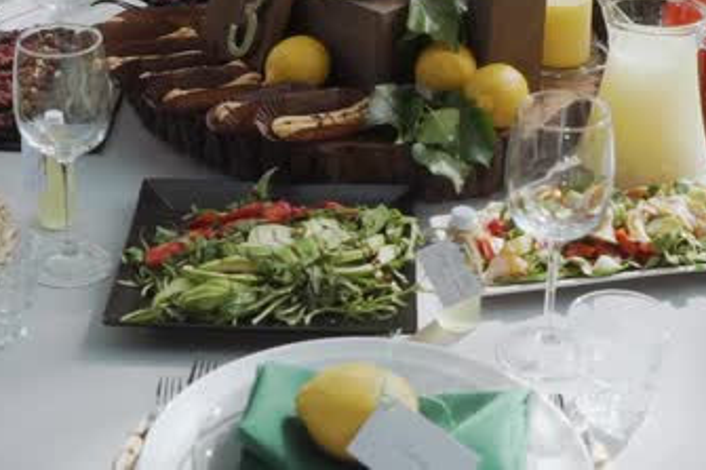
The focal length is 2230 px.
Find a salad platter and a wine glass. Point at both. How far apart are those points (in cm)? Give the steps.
Salad platter: at (654, 237), depth ≈ 198.0 cm
Wine glass: at (555, 211), depth ≈ 181.1 cm
Gap in the image plane ≈ 11.1 cm
Depth gap = 198.0 - 181.1 = 16.9 cm
Total distance = √(gap in the image plane² + depth gap²) = √(11.1² + 16.9²) = 20.2 cm
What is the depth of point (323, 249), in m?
1.936
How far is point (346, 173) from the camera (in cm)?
212.5
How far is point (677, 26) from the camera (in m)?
2.084
